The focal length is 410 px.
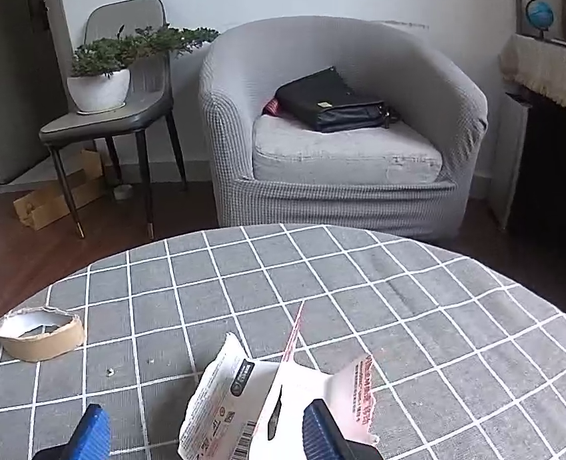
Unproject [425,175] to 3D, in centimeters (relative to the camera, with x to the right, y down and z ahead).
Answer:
(35.8, -14.6, 98.4)

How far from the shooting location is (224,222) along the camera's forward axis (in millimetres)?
1063

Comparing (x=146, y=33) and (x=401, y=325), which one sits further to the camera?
(x=146, y=33)

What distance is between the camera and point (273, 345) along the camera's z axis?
0.23 metres

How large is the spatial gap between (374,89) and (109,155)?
1.15 m

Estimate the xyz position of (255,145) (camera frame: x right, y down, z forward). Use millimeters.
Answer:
(-61, -203, 973)

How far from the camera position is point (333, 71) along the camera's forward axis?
1.31m

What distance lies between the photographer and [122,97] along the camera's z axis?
4.262ft

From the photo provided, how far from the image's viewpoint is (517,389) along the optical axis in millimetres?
194

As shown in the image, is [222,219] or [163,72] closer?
[222,219]

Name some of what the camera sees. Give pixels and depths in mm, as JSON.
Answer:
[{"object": "paper packet", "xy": [260, 425], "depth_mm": 170}]

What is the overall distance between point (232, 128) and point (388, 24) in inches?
32.91

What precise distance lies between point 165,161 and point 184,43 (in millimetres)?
578

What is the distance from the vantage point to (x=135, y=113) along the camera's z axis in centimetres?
117.3

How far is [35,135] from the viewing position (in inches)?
88.25

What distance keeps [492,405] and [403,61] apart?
1.15 m

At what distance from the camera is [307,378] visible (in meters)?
0.21

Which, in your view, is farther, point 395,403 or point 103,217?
point 103,217
